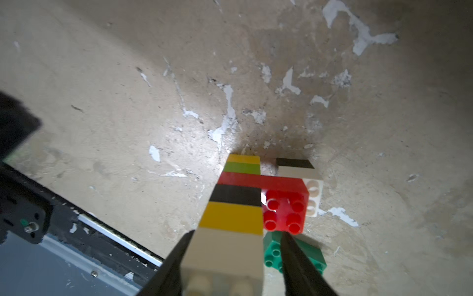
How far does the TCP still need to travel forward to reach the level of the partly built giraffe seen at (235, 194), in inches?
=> About 0.7 in.
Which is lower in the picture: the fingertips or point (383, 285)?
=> Point (383, 285).
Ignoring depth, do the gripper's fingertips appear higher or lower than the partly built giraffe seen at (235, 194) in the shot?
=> Lower.
